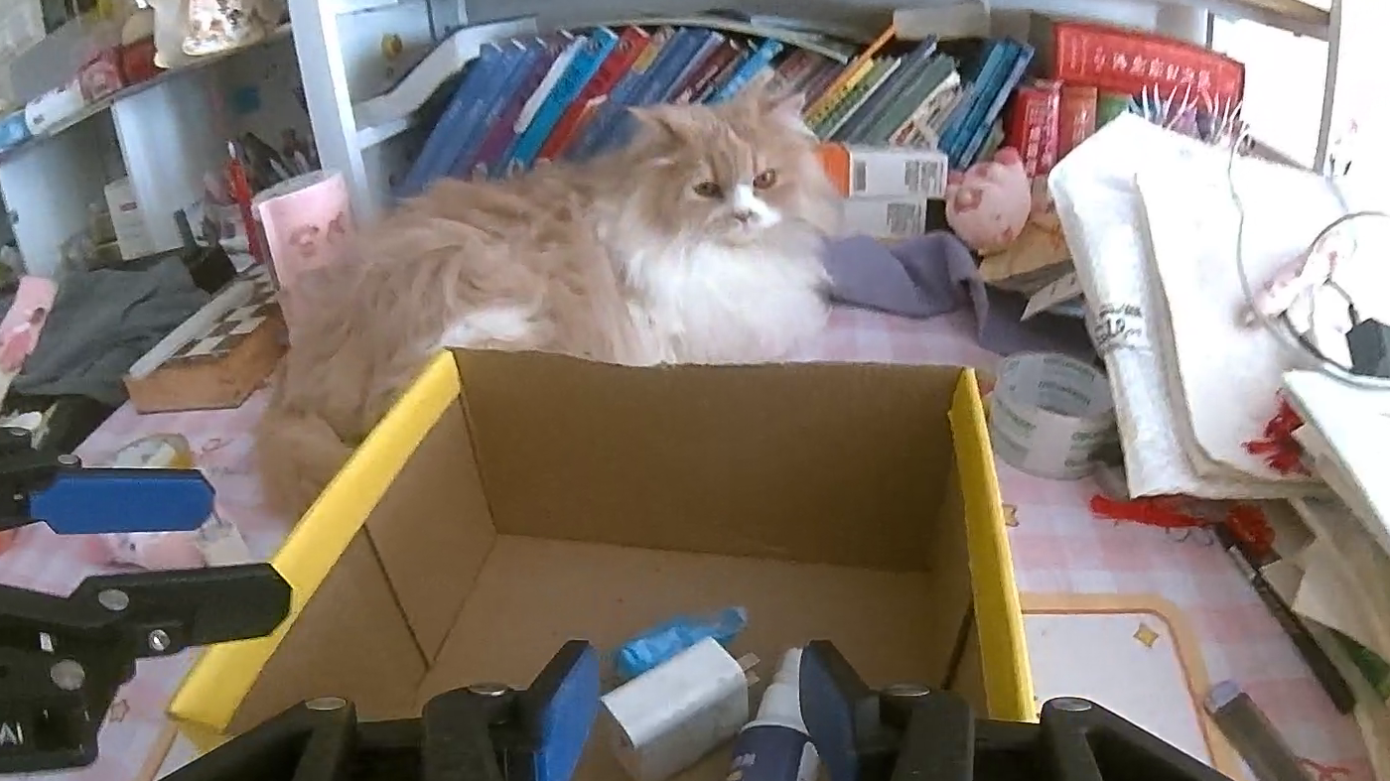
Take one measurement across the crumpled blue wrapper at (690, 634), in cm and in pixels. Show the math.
True span ≈ 5.7 cm
Opposite edges: (612, 663), (745, 615)
Span in the image = √((745 - 612)² + (663 - 615)²) = 141 px
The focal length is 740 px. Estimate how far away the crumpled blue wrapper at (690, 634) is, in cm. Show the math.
Depth = focal length · true span / span in the image = 740 · 5.7 / 141 = 29.9 cm
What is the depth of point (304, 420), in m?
0.441
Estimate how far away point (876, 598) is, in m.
0.348
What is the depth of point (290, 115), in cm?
85.1
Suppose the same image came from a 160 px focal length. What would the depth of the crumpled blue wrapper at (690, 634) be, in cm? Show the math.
Depth = focal length · true span / span in the image = 160 · 5.7 / 141 = 6.5 cm
